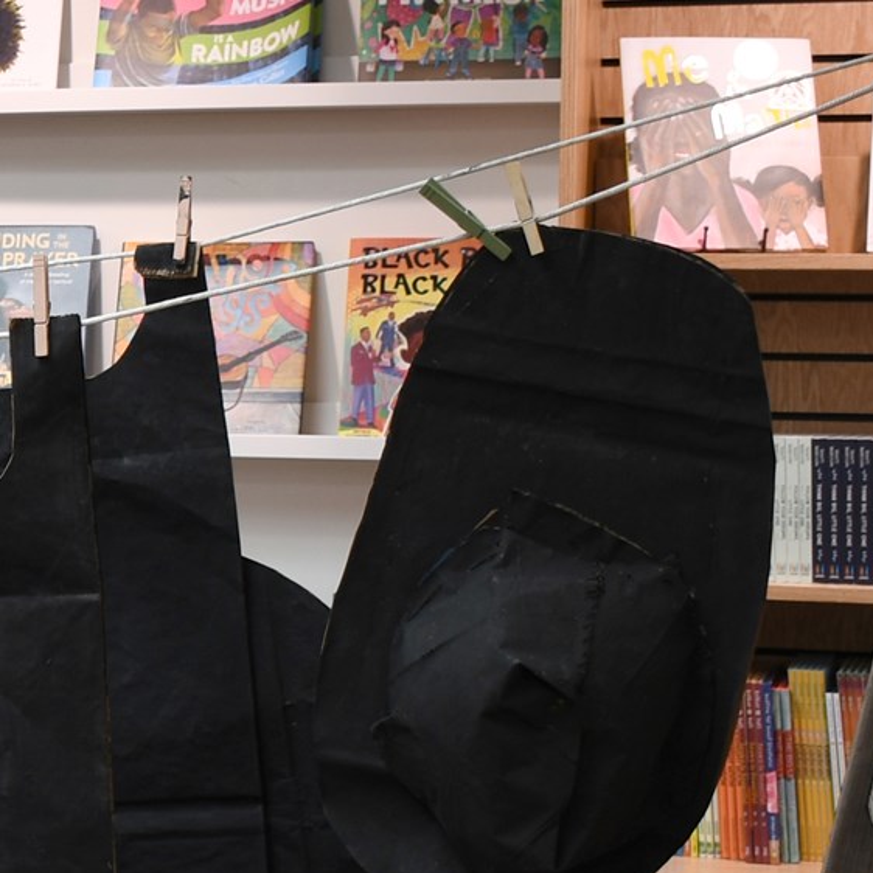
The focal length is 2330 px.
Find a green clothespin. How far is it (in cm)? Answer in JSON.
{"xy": [463, 218], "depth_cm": 161.7}
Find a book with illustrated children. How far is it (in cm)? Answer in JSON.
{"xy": [716, 118], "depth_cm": 286.6}
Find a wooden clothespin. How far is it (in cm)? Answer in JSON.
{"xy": [41, 302], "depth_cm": 176.0}
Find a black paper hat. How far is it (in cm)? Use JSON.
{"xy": [553, 583], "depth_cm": 163.0}
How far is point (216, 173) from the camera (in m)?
3.363
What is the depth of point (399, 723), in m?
1.658
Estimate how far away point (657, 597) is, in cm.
162.2
